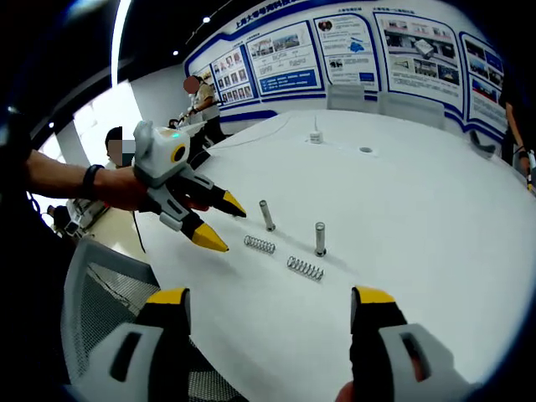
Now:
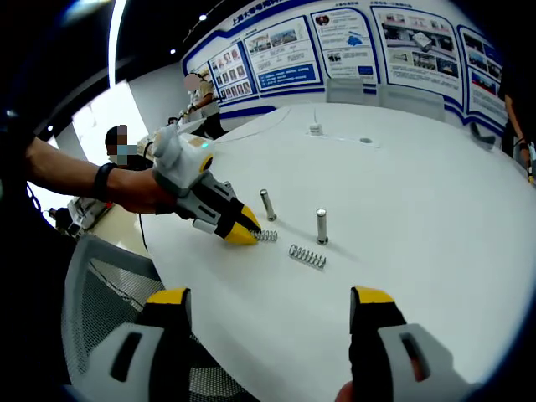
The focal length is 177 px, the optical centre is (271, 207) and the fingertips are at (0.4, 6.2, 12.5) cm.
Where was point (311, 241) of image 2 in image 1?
[310, 253]
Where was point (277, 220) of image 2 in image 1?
[276, 231]
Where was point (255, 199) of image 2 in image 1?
[254, 208]
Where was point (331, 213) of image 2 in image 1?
[329, 225]
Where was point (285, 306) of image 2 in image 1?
[282, 316]
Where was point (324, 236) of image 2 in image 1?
[322, 248]
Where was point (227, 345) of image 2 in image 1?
[225, 348]
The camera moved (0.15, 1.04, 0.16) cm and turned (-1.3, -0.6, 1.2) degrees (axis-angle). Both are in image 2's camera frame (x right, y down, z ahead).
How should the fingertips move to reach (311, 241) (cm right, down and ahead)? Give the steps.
In image 1: (310, 253)
Lens distortion: small
Without the rotation = (310, 253) rotated by (1.3, 0.6, -1.2) degrees = (313, 248)
Disparity in y = 248 - 241 = 7 px, too small to triangulate
Depth by eye ≈ 24.7 cm
Right of the camera ≈ 5.8 cm
Down from the camera ≈ 4.9 cm
From the fingertips = (right, down, depth) - fingertips = (5.8, 4.9, 24.7) - (0.4, 6.2, 12.5) = (5.4, -1.3, 12.2) cm
Between the fingers? no
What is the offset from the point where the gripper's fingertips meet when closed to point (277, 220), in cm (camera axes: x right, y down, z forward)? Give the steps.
In image 1: (276, 231)
Lens distortion: small
Without the rotation = (276, 231) rotated by (1.3, 0.6, -1.2) degrees = (278, 227)
Disparity in y = 227 - 220 = 7 px, too small to triangulate
Depth by eye ≈ 29.5 cm
Right of the camera = (x - centre x) × depth / focal length = (277 - 271) × 29.5 / 177 = 1.0 cm
Down from the camera = (y - centre y) × depth / focal length = (220 - 207) × 29.5 / 177 = 2.2 cm
From the fingertips = (right, down, depth) - fingertips = (1.0, 2.2, 29.5) - (0.4, 6.2, 12.5) = (0.6, -4.0, 17.0) cm
Between the fingers? no
